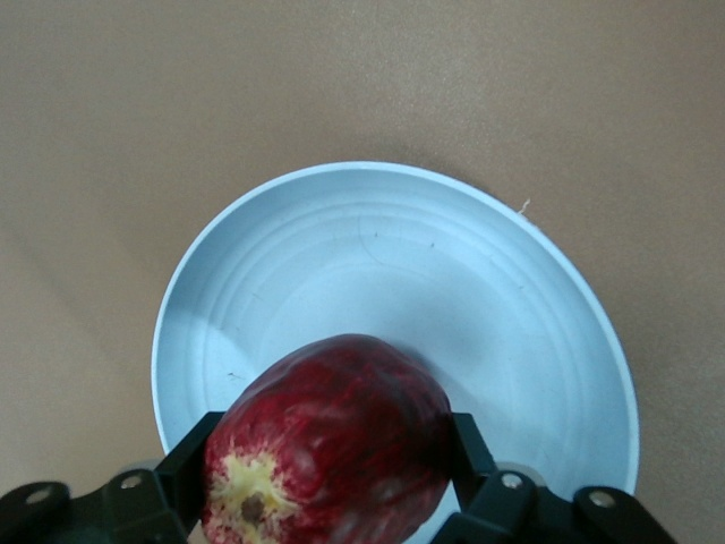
depth of the blue plate at (375, 260): 18 cm
farther from viewpoint the apple at (334, 435) vs pixel (145, 257): pixel (145, 257)
pixel (448, 452) camera depth: 14 cm
